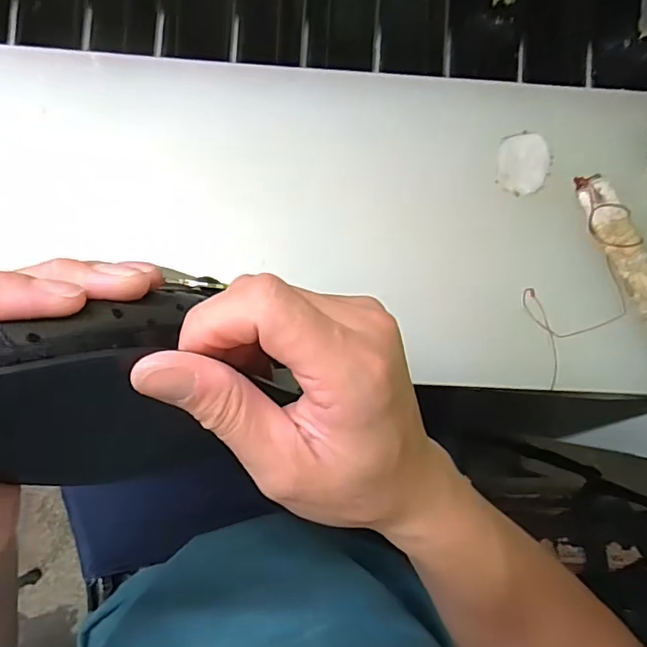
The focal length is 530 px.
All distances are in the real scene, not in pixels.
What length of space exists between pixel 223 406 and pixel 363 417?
5.0 cm

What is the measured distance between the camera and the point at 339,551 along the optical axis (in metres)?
0.370

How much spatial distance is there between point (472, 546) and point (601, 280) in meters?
0.252

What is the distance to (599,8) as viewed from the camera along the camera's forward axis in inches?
20.24

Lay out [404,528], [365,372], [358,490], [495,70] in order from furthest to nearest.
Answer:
1. [495,70]
2. [404,528]
3. [358,490]
4. [365,372]

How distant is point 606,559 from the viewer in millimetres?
609

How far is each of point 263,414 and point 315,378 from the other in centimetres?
2.7

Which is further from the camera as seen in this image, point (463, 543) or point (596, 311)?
point (596, 311)

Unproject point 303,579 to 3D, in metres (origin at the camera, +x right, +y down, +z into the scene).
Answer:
(-0.014, 0.176, 0.352)

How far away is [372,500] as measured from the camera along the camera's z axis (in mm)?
209

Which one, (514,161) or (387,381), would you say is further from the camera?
(514,161)

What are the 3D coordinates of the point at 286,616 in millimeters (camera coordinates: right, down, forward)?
(-23, 185, 322)

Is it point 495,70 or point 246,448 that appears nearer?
point 246,448

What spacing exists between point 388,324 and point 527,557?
0.160 meters

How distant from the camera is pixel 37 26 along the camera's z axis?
2.612 ft

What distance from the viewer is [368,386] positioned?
0.182 meters

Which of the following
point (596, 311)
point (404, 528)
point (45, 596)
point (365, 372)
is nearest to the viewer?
point (365, 372)

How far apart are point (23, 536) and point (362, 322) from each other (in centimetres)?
110.2

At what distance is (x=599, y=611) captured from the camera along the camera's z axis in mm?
309

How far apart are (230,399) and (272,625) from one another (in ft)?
0.682

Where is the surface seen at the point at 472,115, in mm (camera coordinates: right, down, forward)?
(116, -162, 430)

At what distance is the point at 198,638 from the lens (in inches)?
12.80

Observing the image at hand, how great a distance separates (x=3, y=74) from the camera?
393 millimetres
